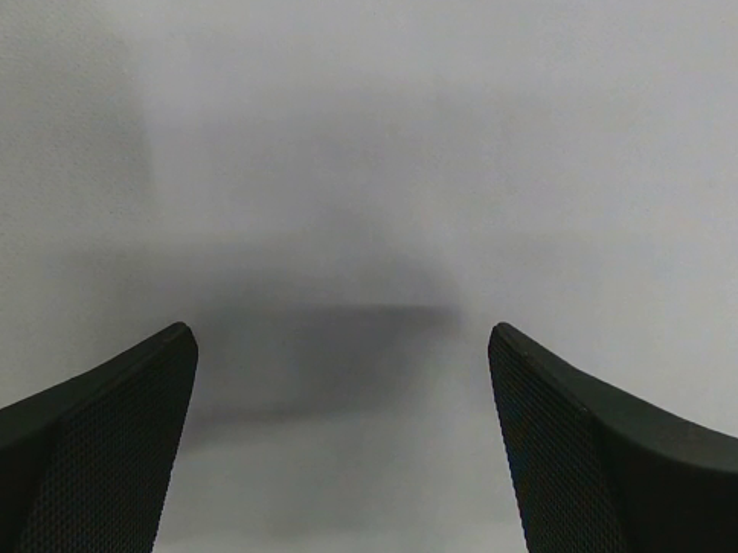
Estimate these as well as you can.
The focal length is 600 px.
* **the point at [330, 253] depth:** 16.0 cm
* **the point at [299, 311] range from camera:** 16.1 cm
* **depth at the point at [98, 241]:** 14.9 cm
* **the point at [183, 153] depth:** 14.8 cm
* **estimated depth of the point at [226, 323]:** 15.8 cm
